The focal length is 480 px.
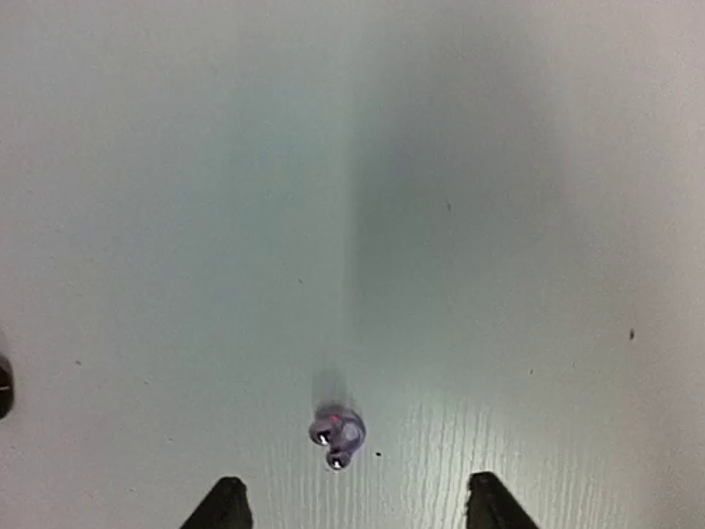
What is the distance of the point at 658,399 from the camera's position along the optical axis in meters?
0.202

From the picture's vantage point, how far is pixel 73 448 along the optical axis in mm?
287

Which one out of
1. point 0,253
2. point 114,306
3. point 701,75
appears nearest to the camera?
point 701,75

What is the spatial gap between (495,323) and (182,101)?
0.220 meters

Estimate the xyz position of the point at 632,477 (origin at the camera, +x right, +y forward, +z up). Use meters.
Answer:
(0.144, 0.203, -0.111)

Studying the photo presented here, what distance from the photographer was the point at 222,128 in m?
0.264

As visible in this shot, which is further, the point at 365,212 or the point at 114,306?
the point at 114,306

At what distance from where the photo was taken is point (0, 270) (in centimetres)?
31.2

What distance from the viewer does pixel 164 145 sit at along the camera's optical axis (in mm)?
274

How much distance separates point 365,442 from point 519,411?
0.261 feet

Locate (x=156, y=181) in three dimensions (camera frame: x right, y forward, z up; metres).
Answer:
(-0.119, 0.274, 0.050)

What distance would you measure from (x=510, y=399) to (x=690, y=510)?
0.420ft

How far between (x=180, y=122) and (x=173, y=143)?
0.014 meters

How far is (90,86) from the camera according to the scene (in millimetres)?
294

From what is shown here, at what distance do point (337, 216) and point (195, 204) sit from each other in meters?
0.086

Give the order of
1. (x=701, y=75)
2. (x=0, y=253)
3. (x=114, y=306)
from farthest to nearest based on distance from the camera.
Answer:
(x=0, y=253) > (x=114, y=306) > (x=701, y=75)

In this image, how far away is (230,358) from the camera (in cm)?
25.7

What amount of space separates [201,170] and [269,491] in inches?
7.38

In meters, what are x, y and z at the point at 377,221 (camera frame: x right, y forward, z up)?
(0.013, 0.240, 0.022)

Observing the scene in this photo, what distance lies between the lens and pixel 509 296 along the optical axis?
0.223 metres

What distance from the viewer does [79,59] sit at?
29.9 cm

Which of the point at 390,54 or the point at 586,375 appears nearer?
the point at 586,375

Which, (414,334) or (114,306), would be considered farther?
(114,306)
